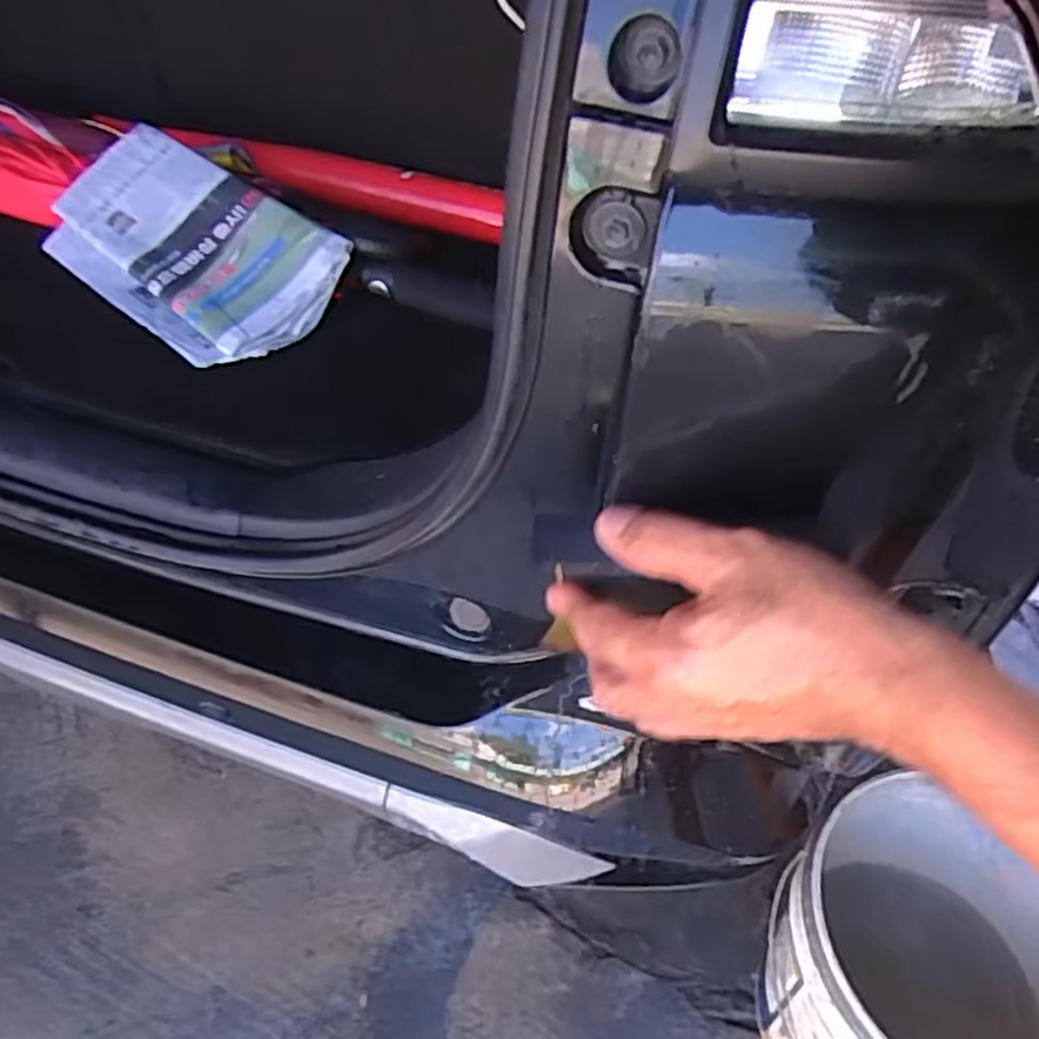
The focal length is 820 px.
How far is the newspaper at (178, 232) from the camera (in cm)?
73.0
